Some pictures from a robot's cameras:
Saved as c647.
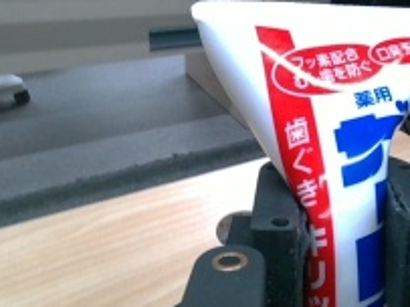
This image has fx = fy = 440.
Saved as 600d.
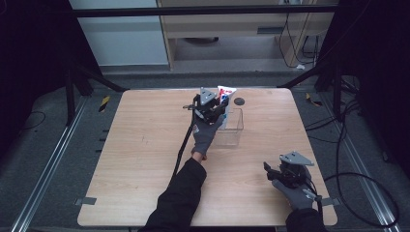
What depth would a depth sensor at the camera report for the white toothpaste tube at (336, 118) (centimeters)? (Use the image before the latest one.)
~9 cm
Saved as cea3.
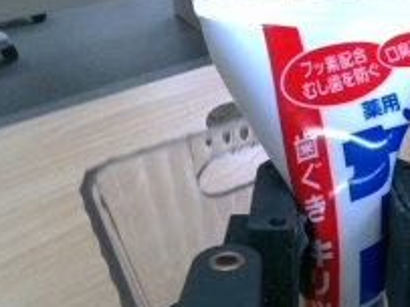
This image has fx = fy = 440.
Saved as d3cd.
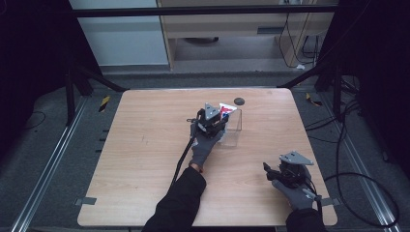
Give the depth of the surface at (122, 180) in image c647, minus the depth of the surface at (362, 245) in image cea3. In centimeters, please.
132 cm
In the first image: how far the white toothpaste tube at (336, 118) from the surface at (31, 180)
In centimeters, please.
~142 cm
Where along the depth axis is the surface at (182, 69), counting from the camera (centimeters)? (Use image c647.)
~213 cm
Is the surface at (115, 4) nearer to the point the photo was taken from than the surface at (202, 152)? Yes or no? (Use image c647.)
yes
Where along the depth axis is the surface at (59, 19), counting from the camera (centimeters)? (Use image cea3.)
~203 cm
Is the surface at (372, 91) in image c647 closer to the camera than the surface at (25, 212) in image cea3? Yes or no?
yes
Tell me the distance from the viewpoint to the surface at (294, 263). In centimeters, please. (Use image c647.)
~8 cm
